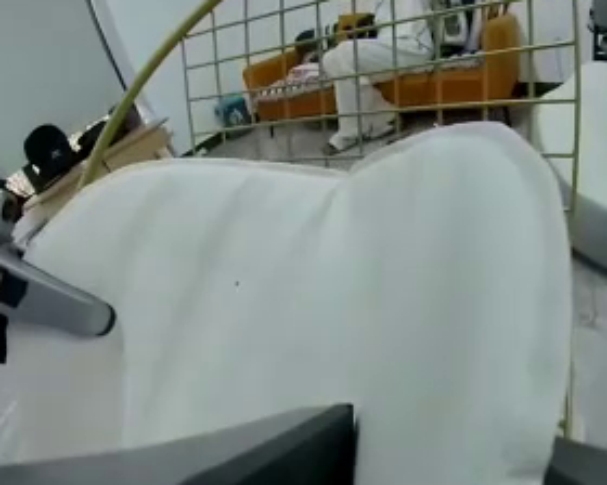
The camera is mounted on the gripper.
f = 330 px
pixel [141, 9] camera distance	215.1 centimeters
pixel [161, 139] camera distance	198.3 centimeters
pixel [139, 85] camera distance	35.2 centimeters
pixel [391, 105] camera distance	169.0 centimeters
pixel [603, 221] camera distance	56.3 centimeters
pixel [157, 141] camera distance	195.8 centimeters
